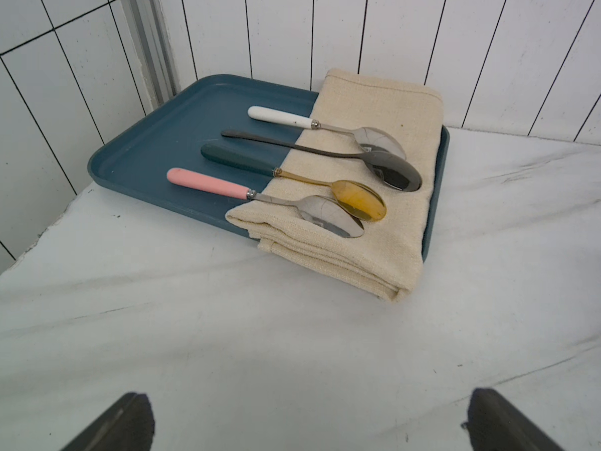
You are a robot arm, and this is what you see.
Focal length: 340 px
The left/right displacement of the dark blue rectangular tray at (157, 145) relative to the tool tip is 144 mm left.
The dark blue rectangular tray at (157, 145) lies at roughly 347 mm from the camera.
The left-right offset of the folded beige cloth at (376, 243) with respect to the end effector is 55 mm right.
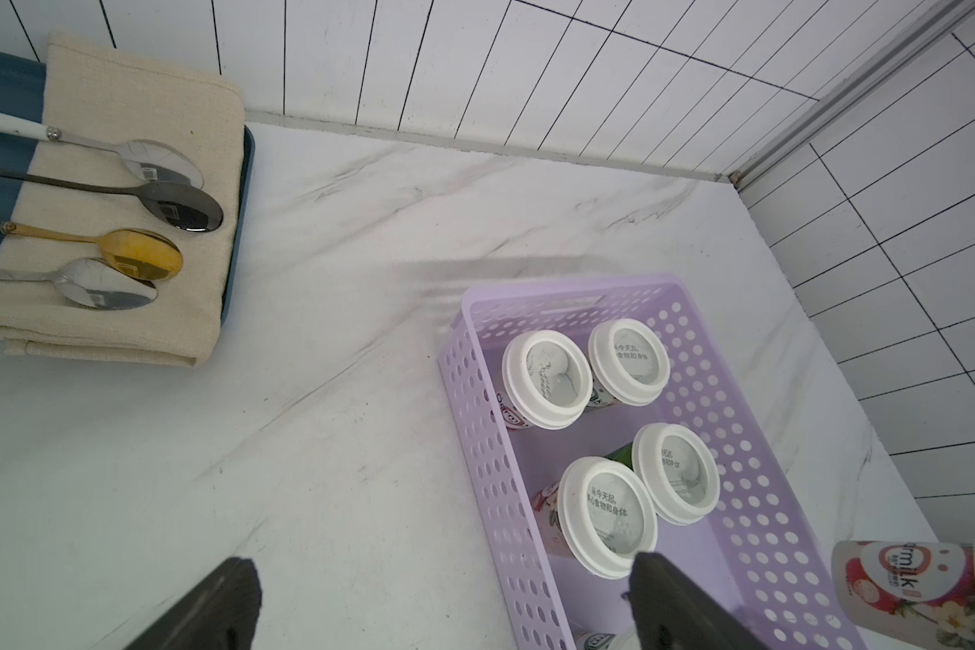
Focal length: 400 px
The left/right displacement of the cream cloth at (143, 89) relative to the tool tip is 233 mm left.
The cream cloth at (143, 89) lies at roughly 321 mm from the camera.
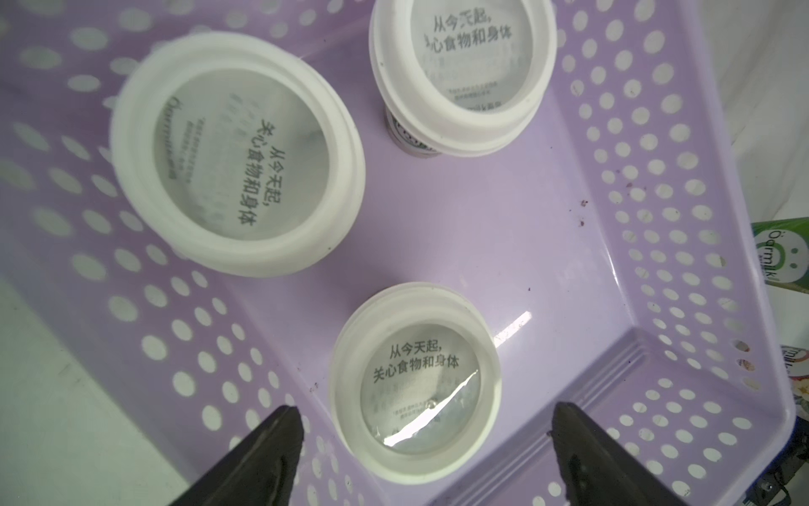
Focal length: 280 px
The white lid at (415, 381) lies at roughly 107 mm from the camera.
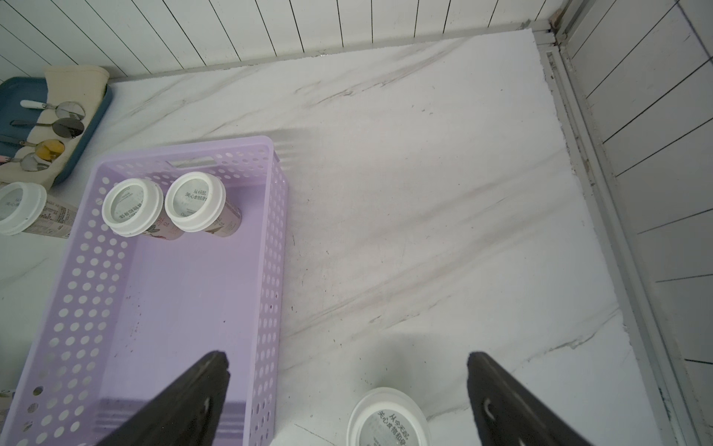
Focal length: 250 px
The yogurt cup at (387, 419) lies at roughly 216 mm from the camera.
